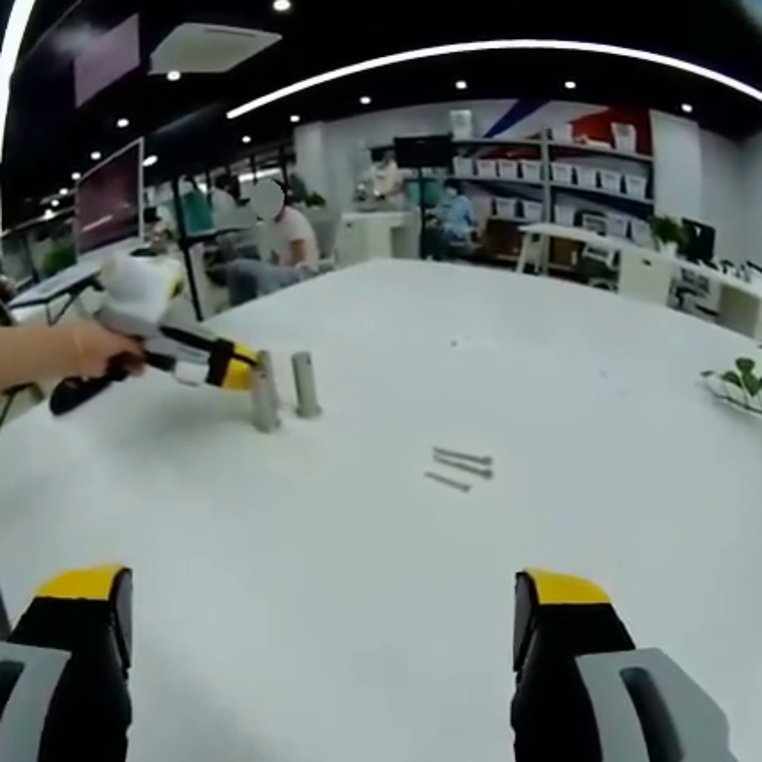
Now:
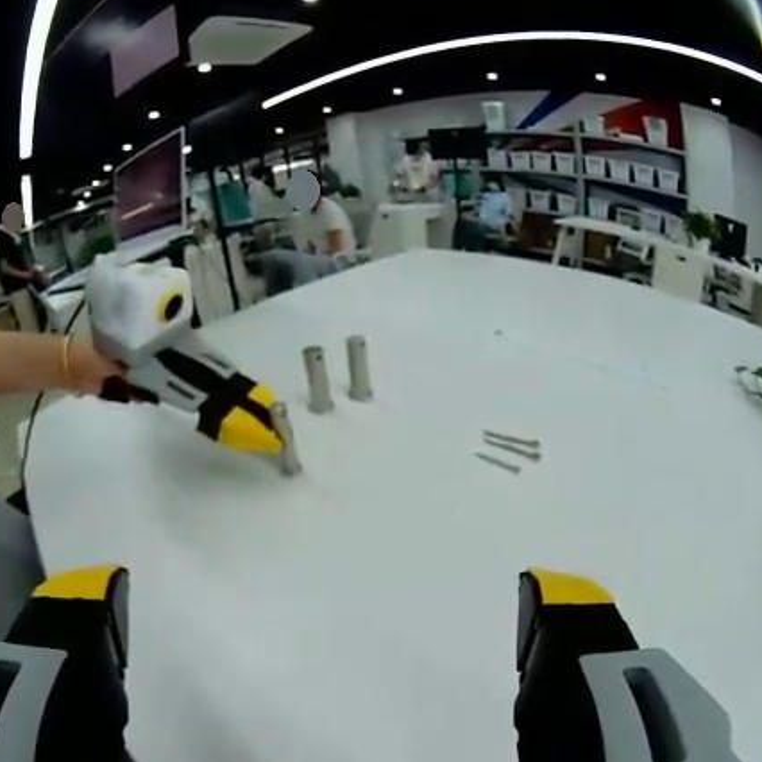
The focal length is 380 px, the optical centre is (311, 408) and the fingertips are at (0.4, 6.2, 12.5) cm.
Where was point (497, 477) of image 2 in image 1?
[448, 495]
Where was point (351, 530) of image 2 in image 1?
[297, 551]
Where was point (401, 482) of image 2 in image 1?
[347, 502]
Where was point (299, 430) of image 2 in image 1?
[247, 446]
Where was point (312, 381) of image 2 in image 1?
[257, 399]
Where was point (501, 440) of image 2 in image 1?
[452, 458]
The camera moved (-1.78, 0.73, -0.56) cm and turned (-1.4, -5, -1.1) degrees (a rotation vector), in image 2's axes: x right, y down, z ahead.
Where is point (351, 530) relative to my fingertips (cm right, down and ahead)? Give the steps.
Same point in image 1: (297, 551)
Lens distortion: too large to triangulate
Estimated depth ≈ 24.7 cm
Right of the camera ≈ 2.7 cm
Down from the camera ≈ 8.2 cm
From the fingertips = (right, down, depth) − fingertips = (2.7, 8.2, 24.7) − (0.4, 6.2, 12.5) = (2.3, 2.0, 12.2) cm
Between the fingers? no
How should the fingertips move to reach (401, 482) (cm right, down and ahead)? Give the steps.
Same point in image 1: (347, 502)
Lens distortion: too large to triangulate
Estimated depth ≈ 27.9 cm
Right of the camera ≈ 6.8 cm
Down from the camera ≈ 5.6 cm
From the fingertips = (right, down, depth) − fingertips = (6.8, 5.6, 27.9) − (0.4, 6.2, 12.5) = (6.4, -0.6, 15.4) cm
Between the fingers? no
